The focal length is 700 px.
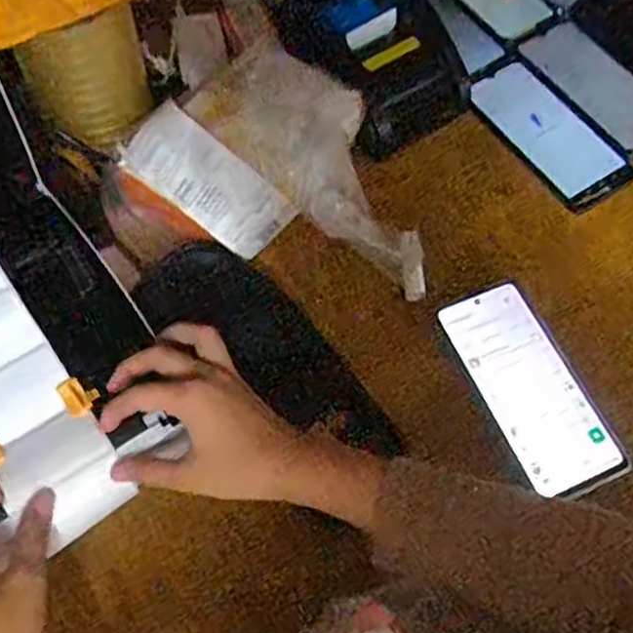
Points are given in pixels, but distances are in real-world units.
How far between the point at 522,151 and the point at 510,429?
0.872ft

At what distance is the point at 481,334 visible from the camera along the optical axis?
536 mm

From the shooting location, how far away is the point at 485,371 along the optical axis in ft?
1.717

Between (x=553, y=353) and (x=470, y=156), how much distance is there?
0.196 meters

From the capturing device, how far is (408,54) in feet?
2.012

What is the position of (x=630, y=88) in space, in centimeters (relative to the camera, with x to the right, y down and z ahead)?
(29.8, -21.7, 65.4)

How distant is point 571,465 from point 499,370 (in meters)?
0.084

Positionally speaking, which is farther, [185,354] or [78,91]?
[78,91]

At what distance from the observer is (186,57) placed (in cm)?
64.6

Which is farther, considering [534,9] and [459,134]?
[534,9]

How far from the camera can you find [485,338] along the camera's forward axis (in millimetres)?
533

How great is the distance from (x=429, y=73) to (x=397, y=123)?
54mm

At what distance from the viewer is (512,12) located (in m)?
0.707

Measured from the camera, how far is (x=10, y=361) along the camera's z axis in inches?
16.85

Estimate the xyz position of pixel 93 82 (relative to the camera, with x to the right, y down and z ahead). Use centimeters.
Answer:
(-17.6, -18.5, 54.9)

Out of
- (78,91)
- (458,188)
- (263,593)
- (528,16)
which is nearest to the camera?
(263,593)

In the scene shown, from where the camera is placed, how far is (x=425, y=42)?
611 millimetres

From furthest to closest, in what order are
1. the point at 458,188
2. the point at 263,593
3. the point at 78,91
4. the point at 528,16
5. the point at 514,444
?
the point at 528,16 → the point at 458,188 → the point at 78,91 → the point at 514,444 → the point at 263,593

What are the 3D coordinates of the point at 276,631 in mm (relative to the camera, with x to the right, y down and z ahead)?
(-22, 171, 379)

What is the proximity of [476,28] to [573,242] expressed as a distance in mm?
258

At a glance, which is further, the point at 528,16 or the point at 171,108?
the point at 528,16

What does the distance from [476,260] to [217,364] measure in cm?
27.6

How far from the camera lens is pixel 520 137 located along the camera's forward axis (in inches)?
24.91
